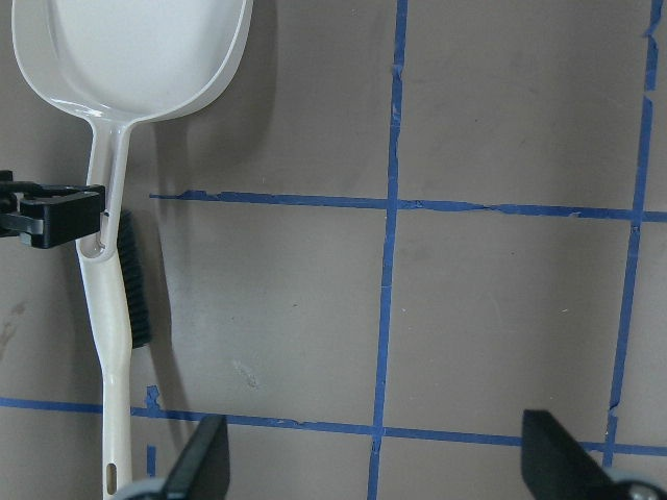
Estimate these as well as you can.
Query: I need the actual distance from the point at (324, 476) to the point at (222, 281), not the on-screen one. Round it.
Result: It comes to 24 cm.
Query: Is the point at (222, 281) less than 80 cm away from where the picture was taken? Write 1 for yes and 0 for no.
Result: 1
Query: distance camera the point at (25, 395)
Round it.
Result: The camera is 54 cm from the point at (25, 395).
